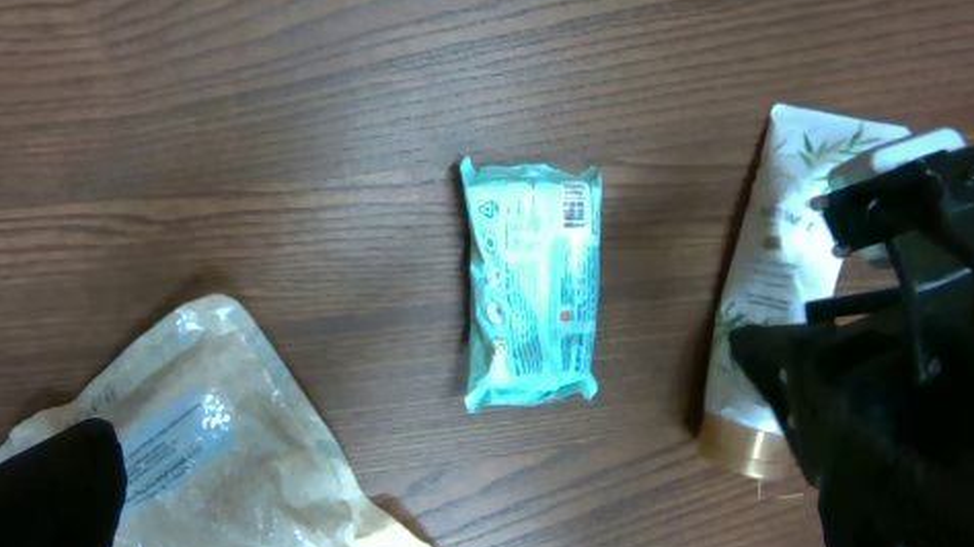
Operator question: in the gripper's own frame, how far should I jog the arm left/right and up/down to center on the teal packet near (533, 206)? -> 1.4 in to the right and 2.9 in down.
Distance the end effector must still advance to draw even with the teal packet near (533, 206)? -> About 9.7 in.
